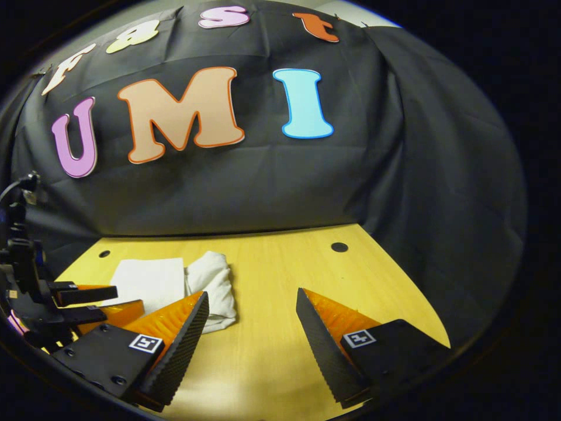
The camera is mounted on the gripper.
Between the surface at (317, 184) and the surface at (178, 314), the nearer to the camera turns out to be the surface at (178, 314).
The surface at (219, 211) appears at a camera distance of 59 centimetres.
Judging by eye, the surface at (231, 173) is 55 centimetres from the camera.
Comparing how far the surface at (227, 138) and the surface at (266, 243) are from the camera, the farther is the surface at (266, 243).
The distance from the camera to the surface at (272, 118) is 50 centimetres.
